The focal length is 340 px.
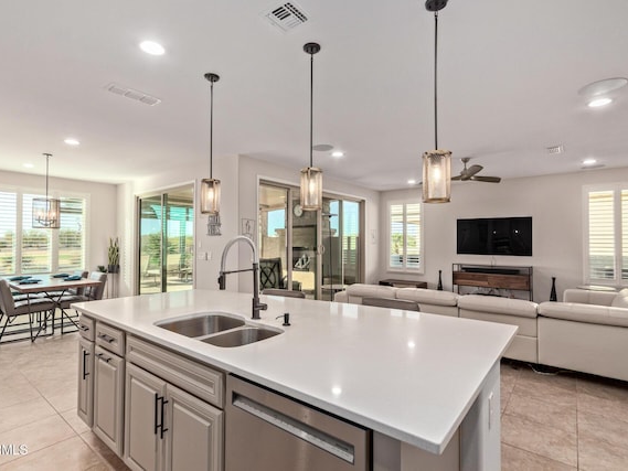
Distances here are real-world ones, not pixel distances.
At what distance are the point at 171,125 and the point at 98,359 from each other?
8.20ft

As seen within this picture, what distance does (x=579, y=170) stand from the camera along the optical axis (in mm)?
6007

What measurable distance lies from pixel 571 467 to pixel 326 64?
310 cm

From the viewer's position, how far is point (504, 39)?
2.14 m

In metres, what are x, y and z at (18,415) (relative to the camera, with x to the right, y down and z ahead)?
(-2.36, 1.43, 2.61)

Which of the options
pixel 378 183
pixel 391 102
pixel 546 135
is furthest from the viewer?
pixel 378 183

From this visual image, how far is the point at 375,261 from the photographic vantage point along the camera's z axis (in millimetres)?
8088

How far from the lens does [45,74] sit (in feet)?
8.18

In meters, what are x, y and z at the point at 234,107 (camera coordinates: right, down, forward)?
(-0.76, -1.22, 3.18)

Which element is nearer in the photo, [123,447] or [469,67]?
[123,447]

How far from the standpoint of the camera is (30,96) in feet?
9.39

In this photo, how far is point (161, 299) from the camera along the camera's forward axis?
2.69 meters

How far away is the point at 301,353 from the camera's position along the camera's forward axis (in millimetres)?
1429

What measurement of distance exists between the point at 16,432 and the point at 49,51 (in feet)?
8.85

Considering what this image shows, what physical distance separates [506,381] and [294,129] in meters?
3.43

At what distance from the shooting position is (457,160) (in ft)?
17.4

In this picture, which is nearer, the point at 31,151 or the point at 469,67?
the point at 469,67

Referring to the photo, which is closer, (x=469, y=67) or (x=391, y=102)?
(x=469, y=67)

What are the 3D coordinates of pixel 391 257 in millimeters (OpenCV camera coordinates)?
(1851, 533, 8196)

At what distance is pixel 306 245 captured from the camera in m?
6.12

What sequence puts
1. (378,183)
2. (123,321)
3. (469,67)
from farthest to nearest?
1. (378,183)
2. (469,67)
3. (123,321)

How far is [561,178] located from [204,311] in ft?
22.3

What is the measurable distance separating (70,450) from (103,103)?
9.17ft
